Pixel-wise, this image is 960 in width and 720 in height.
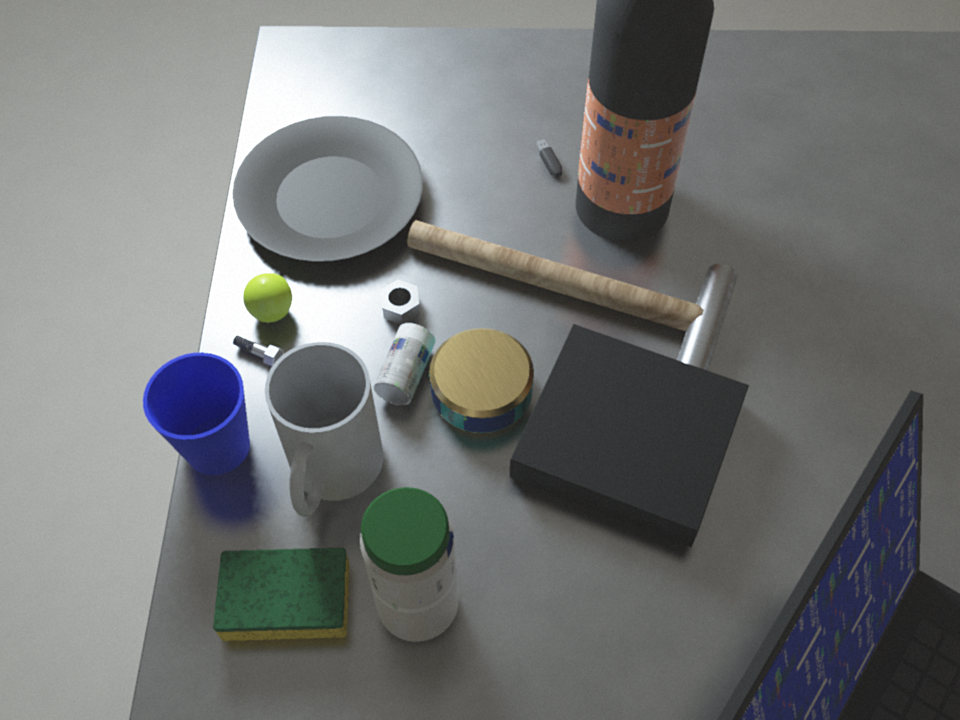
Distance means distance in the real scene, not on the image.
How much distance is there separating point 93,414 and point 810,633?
1.373 metres

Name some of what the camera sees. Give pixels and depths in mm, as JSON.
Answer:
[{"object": "plate", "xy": [327, 188], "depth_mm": 1006}, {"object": "hammer", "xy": [596, 287], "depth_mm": 919}]

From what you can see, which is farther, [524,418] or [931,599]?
[524,418]

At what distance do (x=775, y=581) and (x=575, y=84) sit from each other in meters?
0.541

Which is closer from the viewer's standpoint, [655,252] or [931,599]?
[931,599]

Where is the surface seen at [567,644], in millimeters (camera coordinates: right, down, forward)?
(64, 208, 779)

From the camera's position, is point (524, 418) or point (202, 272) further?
point (202, 272)

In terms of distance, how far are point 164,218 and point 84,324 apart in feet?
0.824

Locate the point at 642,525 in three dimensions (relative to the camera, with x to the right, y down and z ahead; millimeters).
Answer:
(125, 127, 821)

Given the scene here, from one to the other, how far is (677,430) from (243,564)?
0.346 meters

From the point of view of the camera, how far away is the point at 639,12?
0.769 metres

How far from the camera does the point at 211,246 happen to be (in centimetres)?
189.6

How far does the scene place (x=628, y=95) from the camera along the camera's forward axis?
2.706 feet

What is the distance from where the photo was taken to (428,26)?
2.194m

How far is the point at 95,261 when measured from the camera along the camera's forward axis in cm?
188.1

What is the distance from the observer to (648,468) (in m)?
0.818

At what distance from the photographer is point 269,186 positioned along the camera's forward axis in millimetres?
1003

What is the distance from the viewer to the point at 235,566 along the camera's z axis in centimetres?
78.4
